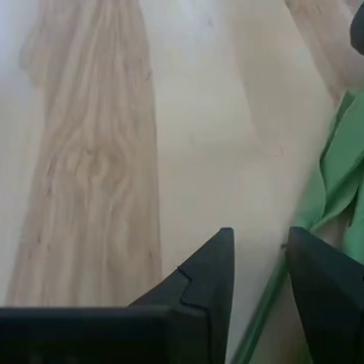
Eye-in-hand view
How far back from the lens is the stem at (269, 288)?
0.102 m
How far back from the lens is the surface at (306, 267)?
0.082 m
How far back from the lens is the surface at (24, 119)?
0.146 m
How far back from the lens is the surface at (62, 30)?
0.183 m
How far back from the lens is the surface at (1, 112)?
0.149 m
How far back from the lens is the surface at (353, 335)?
0.058 m
